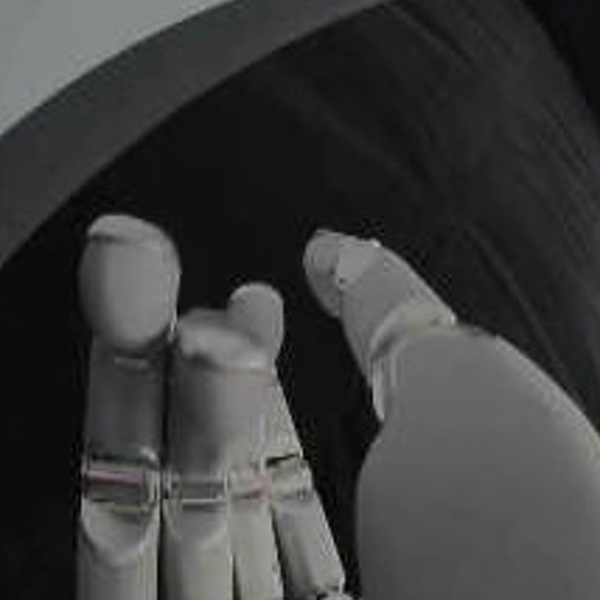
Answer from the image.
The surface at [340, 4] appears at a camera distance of 0.461 m.
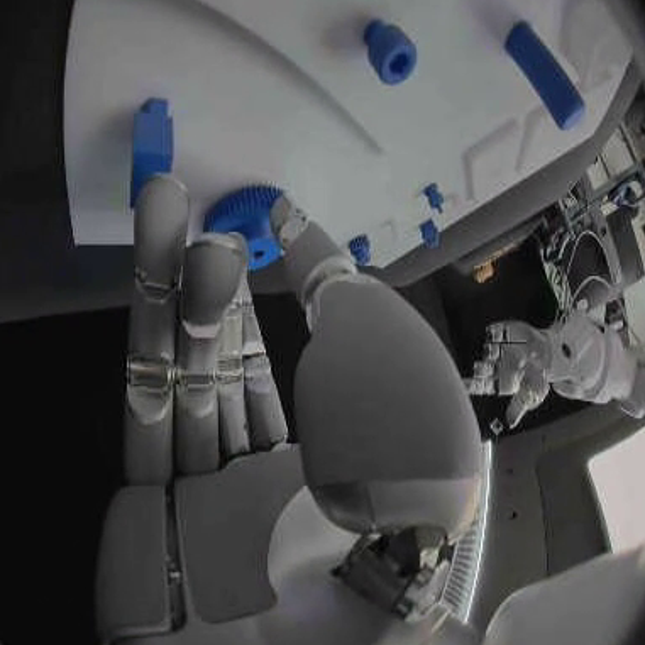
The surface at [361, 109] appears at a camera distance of 0.083 m.
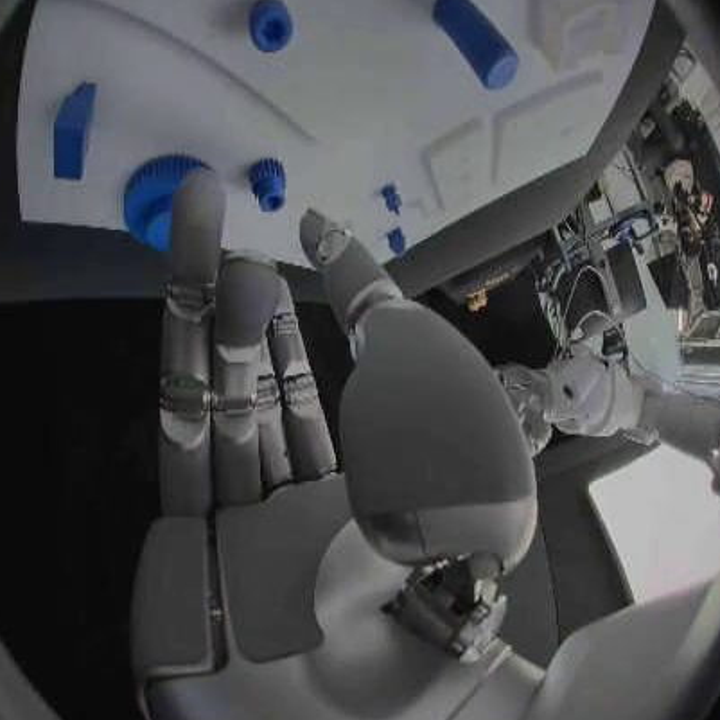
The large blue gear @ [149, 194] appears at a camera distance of 0.082 m.
